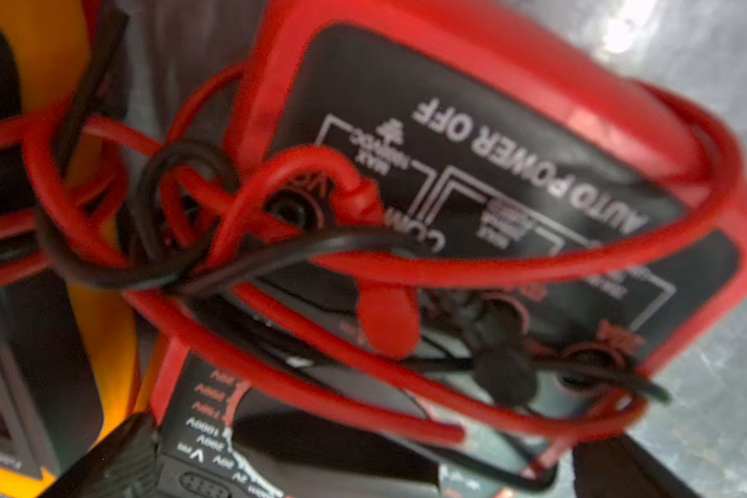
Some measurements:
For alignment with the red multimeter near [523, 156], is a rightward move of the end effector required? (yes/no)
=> yes
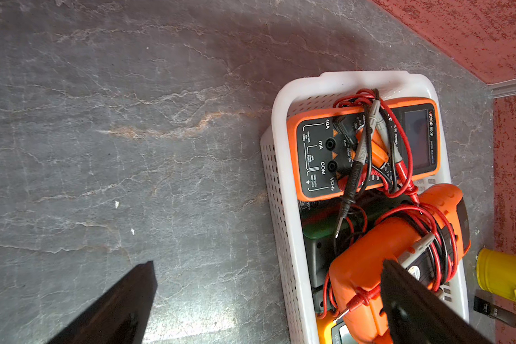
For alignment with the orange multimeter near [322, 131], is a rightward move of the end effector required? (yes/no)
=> yes
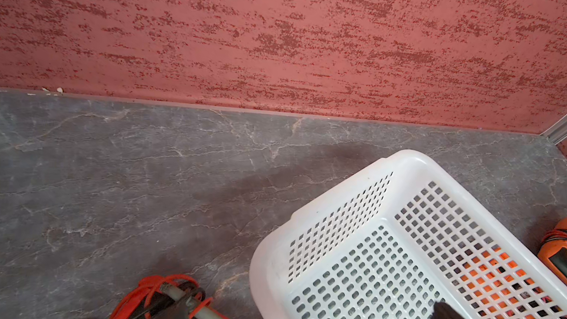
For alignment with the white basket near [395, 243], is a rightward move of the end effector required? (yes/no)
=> yes
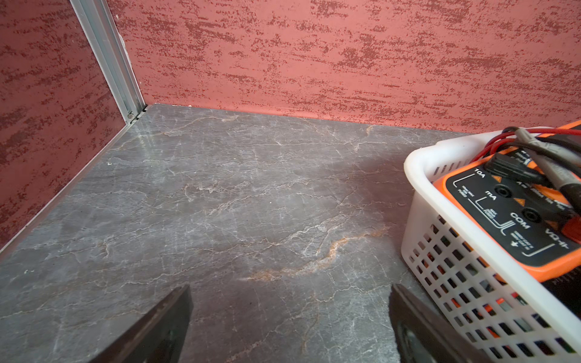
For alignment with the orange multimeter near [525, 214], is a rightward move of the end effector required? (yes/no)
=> yes
